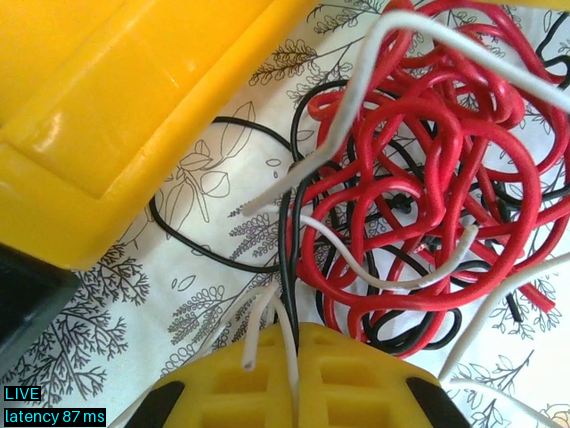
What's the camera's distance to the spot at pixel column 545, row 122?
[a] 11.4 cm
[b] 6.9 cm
[a]
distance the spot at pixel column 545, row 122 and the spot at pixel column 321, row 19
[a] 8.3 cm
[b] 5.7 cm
[a]
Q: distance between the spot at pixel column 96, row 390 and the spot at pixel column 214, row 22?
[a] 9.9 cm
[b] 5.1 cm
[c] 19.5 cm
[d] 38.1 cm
[a]
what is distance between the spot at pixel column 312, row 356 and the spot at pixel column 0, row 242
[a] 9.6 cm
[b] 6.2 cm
[b]
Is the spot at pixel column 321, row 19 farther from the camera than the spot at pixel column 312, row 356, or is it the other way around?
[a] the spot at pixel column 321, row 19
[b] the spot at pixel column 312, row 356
[a]
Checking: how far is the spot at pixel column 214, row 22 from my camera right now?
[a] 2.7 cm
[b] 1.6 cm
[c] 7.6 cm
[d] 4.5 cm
[c]
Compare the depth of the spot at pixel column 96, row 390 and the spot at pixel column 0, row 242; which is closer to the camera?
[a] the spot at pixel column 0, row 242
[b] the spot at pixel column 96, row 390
[a]
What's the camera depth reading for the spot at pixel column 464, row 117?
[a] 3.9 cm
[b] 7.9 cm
[b]
